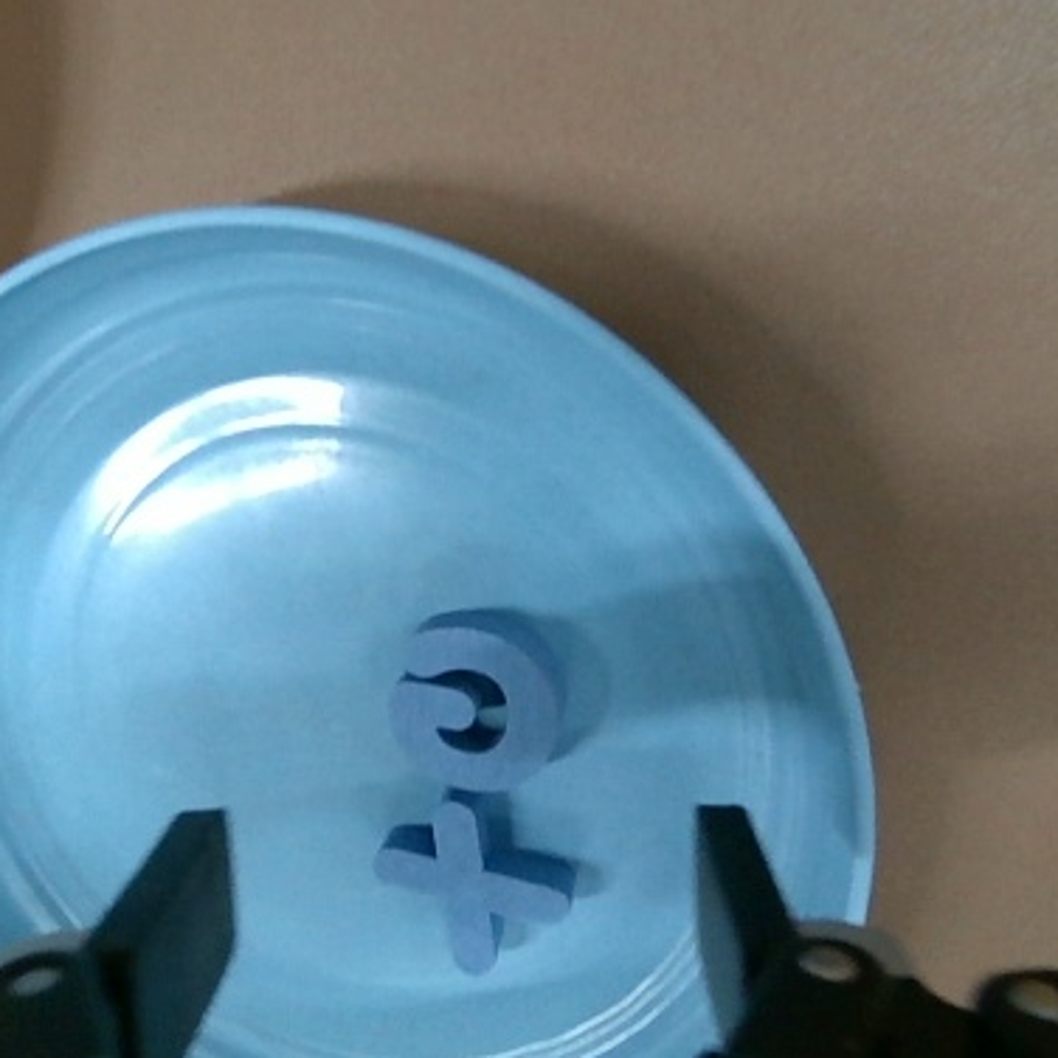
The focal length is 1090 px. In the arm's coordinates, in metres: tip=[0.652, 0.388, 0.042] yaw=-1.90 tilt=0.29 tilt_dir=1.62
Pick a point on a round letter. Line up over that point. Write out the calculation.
Round letter: pixel (471, 693)
Going straight down, the gripper lands at: (518, 751)
Gap right in the picture ≈ -0.009 m
Gap up in the picture ≈ 0.010 m
Picture right, in the arm's axes = (cos(yaw), sin(yaw)) = (cos(-1.90), sin(-1.90)) = (-0.323, -0.946)
Picture up, in the arm's axes = (-sin(yaw), cos(yaw)) = (0.946, -0.323)
Move = gap right * picture right + gap up * picture up = -0.009 * (-0.323, -0.946) + 0.010 * (0.946, -0.323) = (0.012, 0.005) m
New position = tip + move = (0.652, 0.388) + (0.012, 0.005) = (0.664, 0.393) m
Distance to move = sqrt(0.012^2 + 0.005^2) = 0.013 m
Lined up already (within 0.02 m)? 0.013 < 0.02, so yes
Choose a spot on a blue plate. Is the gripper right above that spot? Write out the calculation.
Blue plate: pixel (133, 617)
Going straight down, the gripper lands at: (518, 751)
Gap right in the picture ≈ -0.081 m
Gap up in the picture ≈ 0.015 m
Picture right, in the arm's axes = (cos(yaw), sin(yaw)) = (cos(-1.90), sin(-1.90)) = (-0.323, -0.946)
Picture up, in the arm's axes = (-sin(yaw), cos(yaw)) = (0.946, -0.323)
Move = gap right * picture right + gap up * picture up = -0.081 * (-0.323, -0.946) + 0.015 * (0.946, -0.323) = (0.040, 0.072) m
New position = tip + move = (0.652, 0.388) + (0.040, 0.072) = (0.692, 0.460) m
Distance to move = sqrt(0.040^2 + 0.072^2) = 0.082 m
Lined up (within 0.02 m)? 0.082 >= 0.02, so no
